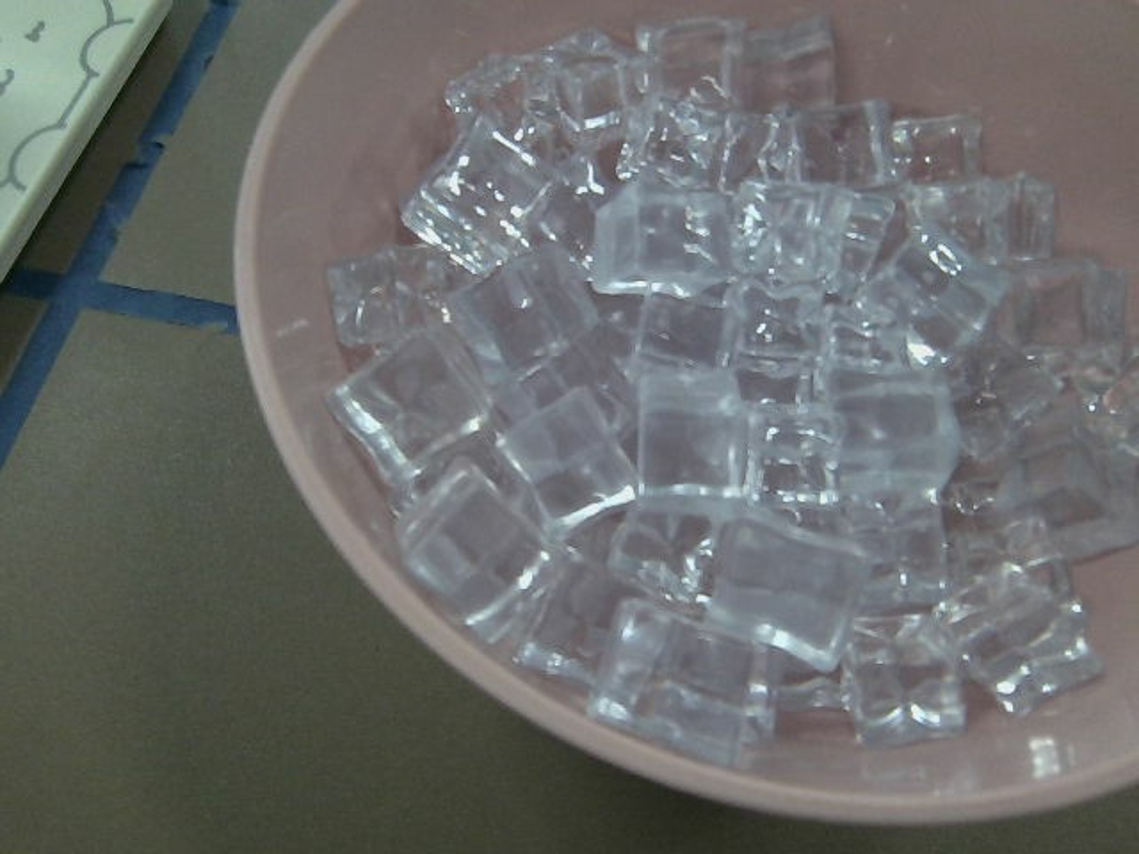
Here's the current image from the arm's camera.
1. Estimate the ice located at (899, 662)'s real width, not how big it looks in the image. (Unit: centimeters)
approx. 2.2cm
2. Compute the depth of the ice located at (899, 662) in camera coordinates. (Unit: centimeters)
approx. 15.3cm
